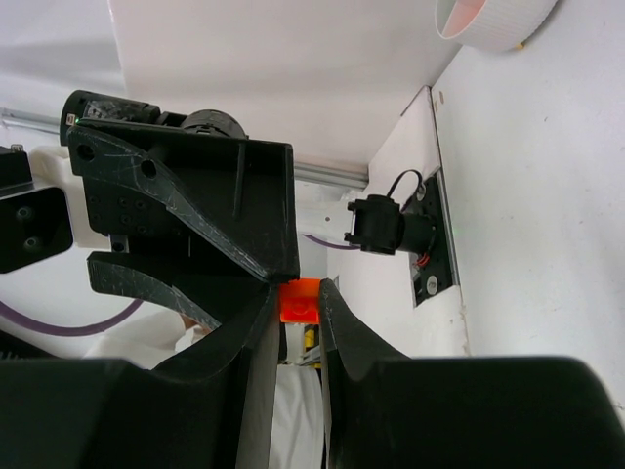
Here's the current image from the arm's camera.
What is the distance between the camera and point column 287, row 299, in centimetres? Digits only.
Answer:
14.6
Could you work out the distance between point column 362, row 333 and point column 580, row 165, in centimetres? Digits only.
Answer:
39.3
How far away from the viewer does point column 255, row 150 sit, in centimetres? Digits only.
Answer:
18.8
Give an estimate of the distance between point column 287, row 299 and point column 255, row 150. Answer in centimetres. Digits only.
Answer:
8.0
